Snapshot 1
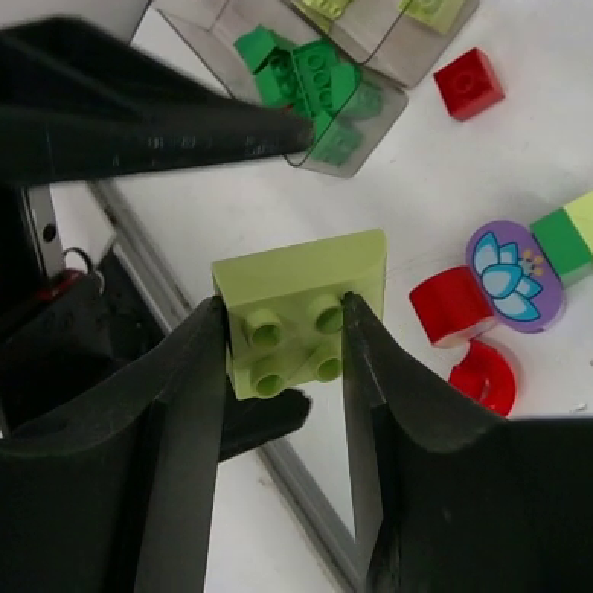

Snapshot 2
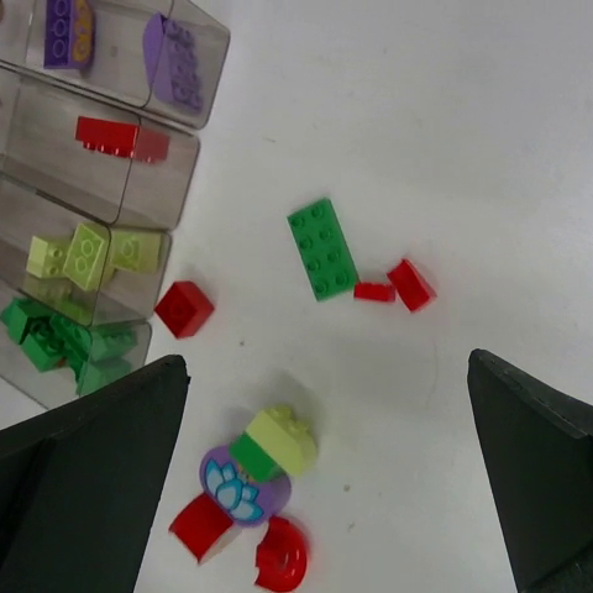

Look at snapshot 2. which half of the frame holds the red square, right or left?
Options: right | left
left
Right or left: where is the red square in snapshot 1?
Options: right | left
right
